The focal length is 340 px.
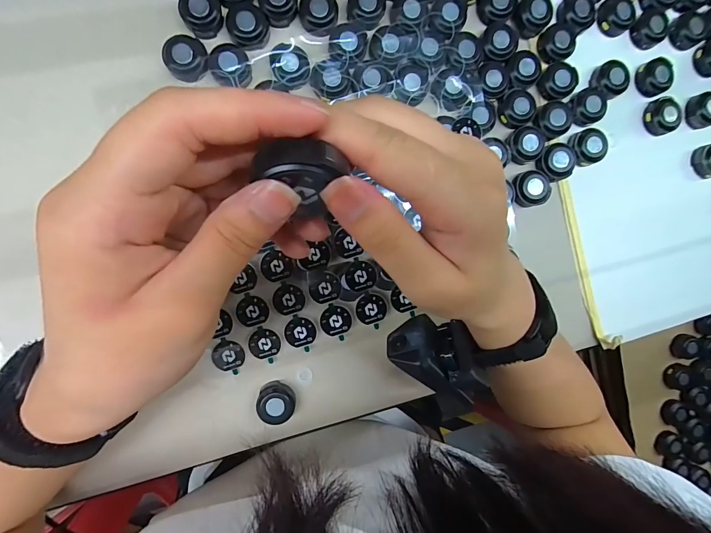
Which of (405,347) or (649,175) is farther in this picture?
(649,175)

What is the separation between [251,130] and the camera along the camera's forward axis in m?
0.088

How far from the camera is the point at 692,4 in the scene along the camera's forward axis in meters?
0.300

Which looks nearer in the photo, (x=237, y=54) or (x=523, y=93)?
(x=237, y=54)

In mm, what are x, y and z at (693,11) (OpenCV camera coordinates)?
(298, -224, 302)

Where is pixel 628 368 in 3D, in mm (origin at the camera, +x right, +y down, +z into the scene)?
(330, 123, 414)

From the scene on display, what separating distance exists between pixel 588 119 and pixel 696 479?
0.468m

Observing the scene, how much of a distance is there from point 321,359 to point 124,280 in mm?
199

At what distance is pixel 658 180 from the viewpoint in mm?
328

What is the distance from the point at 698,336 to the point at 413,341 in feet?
1.470

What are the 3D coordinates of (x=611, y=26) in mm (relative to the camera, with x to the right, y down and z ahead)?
(220, -206, 294)

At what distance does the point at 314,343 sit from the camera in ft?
0.891

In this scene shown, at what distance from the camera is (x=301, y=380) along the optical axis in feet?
0.906

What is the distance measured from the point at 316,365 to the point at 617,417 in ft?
1.368

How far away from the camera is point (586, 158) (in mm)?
291

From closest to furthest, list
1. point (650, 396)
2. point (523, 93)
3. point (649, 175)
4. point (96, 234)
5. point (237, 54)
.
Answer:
point (96, 234) → point (237, 54) → point (523, 93) → point (649, 175) → point (650, 396)

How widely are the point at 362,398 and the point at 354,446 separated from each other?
4.4cm

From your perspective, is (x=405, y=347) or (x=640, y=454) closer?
(x=405, y=347)

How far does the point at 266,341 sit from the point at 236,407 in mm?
58

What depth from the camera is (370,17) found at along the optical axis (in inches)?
10.41

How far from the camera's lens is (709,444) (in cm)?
42.2

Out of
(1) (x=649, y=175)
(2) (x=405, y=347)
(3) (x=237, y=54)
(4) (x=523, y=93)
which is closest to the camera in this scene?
(2) (x=405, y=347)

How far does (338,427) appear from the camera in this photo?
0.303 meters
